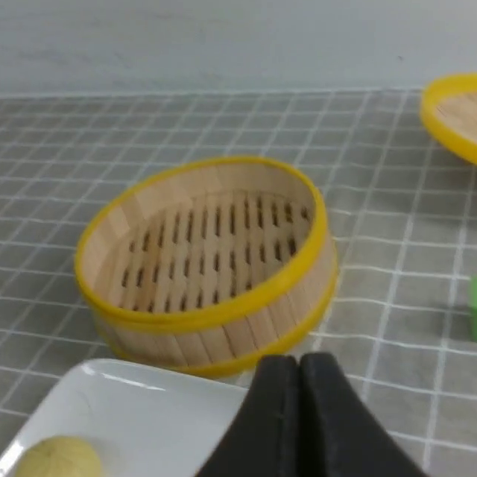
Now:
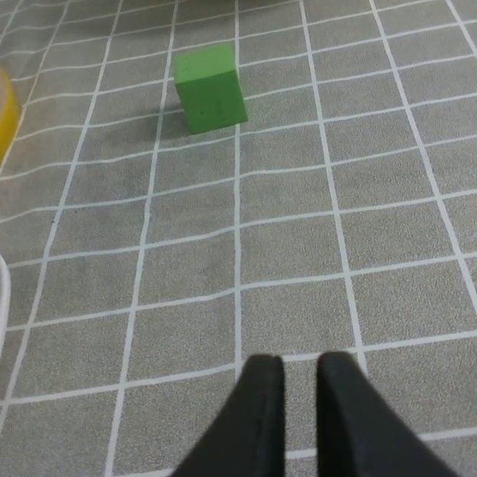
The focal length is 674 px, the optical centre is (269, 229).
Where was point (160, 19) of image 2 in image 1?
[453, 207]
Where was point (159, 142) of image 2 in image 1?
[447, 341]
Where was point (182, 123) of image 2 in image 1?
[466, 327]
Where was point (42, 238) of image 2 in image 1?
hidden
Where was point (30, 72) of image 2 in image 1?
[347, 234]
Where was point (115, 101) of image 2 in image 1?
[412, 285]
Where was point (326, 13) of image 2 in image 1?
out of view
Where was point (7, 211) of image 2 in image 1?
hidden
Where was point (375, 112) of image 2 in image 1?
out of view
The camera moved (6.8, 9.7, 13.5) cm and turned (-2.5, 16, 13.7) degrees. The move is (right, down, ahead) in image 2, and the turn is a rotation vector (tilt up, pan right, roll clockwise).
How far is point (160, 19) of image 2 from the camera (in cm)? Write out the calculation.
In image 1: (453, 207)
Lens distortion: small
Corrected for the turn = (453, 207) rotated by (2.5, -16, -13.7) degrees = (249, 159)
Shift in y = 159 - 19 = 140 px
Pixels from centre = 159 - 229 = -70 px
Depth = (focal length * move down - pixels from centre * move ahead) / shift = (674 * 9.7 - (-70) * 13.5) / 140 = (6537.8 - (-945)) / 140 = 7482.8 / 140 = 53.4 cm
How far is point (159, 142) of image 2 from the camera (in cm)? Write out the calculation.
In image 1: (447, 341)
Lens distortion: small
Corrected for the turn = (447, 341) rotated by (2.5, -16, -13.7) degrees = (273, 286)
Shift in y = 286 - 142 = 144 px
Pixels from centre = 286 - 229 = 57 px
Depth = (focal length * move down - pixels from centre * move ahead) / shift = (674 * 9.7 - 57 * 13.5) / 144 = (6537.8 - 769.5) / 144 = 5768.3 / 144 = 40.1 cm
